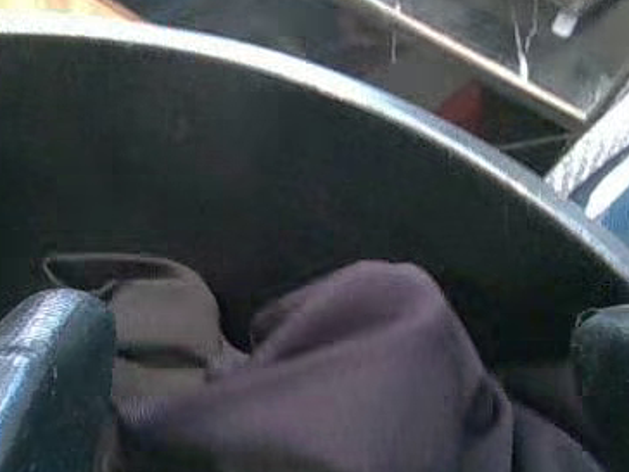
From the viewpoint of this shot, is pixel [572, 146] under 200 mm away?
no
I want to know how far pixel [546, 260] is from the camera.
184 mm
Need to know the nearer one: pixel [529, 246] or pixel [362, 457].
pixel [362, 457]
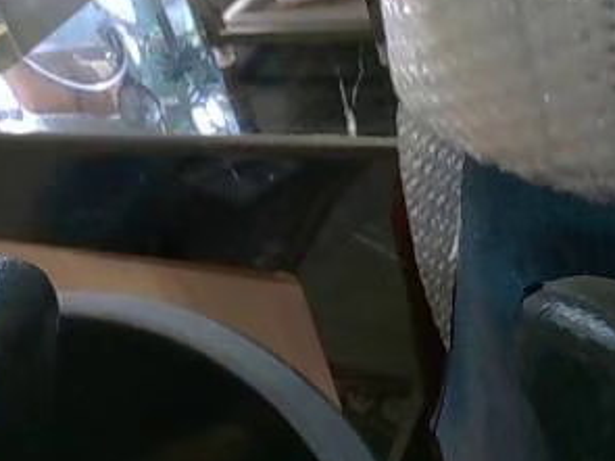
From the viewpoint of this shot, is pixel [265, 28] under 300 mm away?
no
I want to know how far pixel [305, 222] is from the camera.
481 mm
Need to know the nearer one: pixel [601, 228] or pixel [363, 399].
pixel [601, 228]
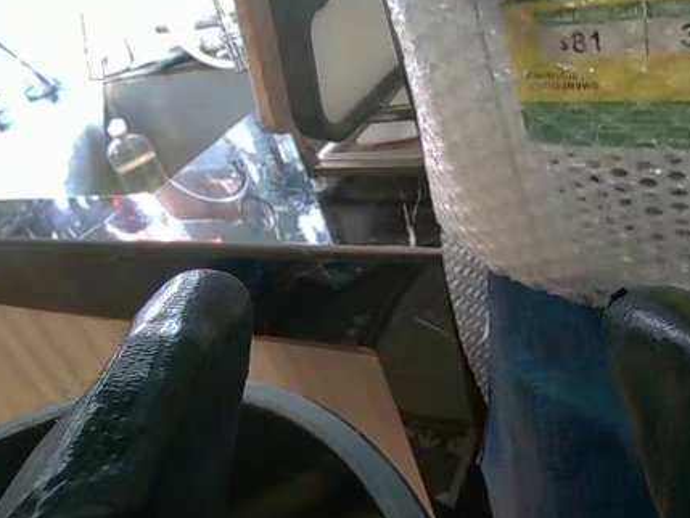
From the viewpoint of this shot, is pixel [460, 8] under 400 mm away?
yes
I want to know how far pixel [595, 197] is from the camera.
204 mm
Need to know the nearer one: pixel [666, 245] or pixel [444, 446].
pixel [666, 245]
